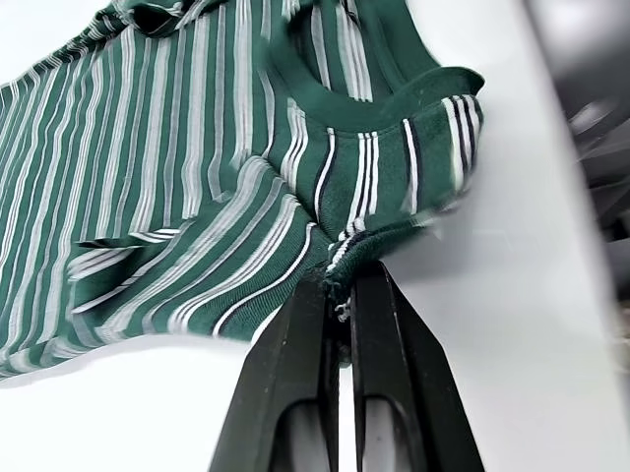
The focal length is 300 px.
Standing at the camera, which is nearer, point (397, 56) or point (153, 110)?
point (397, 56)

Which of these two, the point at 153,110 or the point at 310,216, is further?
the point at 153,110

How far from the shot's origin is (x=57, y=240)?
0.227 meters

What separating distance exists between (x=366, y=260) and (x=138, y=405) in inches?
7.41

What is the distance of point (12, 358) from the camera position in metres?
0.200

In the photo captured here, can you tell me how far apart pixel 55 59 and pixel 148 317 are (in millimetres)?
317

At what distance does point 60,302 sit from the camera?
8.20 inches

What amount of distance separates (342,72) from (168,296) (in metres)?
0.167

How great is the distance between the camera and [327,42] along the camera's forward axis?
18.9 centimetres

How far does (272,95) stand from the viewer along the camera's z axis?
19.2 centimetres

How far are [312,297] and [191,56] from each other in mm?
256

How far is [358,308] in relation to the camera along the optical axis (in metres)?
0.068

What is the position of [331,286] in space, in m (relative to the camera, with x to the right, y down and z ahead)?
(0.002, 0.009, 0.074)

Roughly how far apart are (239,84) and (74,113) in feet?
0.590

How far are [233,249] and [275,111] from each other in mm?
91

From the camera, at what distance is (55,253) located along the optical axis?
22.5cm

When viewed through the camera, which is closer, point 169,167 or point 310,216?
point 310,216

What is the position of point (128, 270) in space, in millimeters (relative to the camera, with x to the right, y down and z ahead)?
(-127, 13, 194)

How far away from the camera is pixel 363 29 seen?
0.591ft

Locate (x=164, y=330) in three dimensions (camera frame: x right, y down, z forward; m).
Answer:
(-0.092, 0.046, 0.173)

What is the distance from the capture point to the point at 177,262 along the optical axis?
175 millimetres
